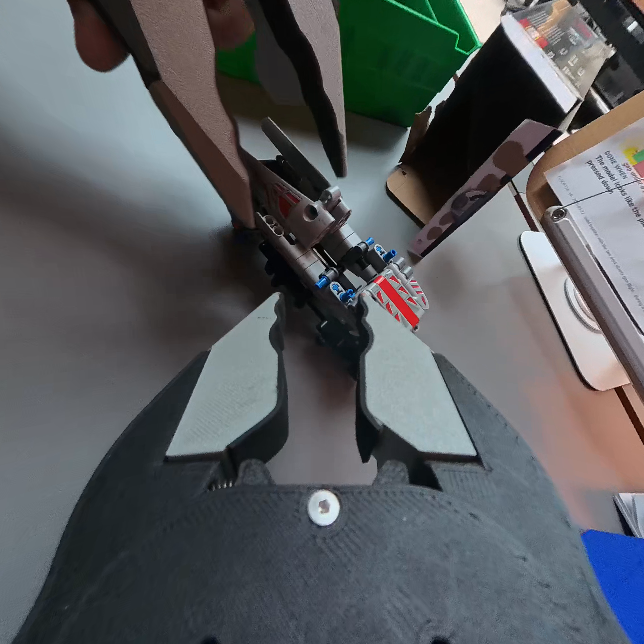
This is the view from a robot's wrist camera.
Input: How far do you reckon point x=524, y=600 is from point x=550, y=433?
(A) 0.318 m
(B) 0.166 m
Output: (A)
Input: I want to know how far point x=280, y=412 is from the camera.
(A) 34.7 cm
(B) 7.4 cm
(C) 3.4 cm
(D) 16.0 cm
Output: (B)
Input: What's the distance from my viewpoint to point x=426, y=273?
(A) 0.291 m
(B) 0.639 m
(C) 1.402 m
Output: (A)
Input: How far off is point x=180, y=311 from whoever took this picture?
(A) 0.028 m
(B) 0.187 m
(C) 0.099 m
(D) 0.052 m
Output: (B)
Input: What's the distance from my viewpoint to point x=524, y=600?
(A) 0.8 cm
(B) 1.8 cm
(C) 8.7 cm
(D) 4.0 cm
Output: (D)
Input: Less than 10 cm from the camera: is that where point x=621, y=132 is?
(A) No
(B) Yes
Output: (A)
